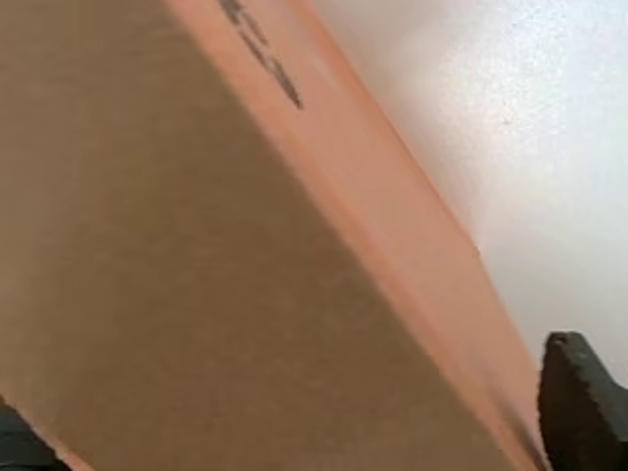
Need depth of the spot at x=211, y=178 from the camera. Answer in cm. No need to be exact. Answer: 11 cm
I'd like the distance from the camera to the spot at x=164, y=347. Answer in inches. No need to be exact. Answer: 4 in
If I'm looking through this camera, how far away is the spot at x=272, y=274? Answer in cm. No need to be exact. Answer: 11 cm
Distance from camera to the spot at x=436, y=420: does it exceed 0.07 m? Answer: Yes
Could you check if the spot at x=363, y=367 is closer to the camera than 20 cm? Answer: Yes
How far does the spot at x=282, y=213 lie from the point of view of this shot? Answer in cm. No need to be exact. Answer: 11 cm
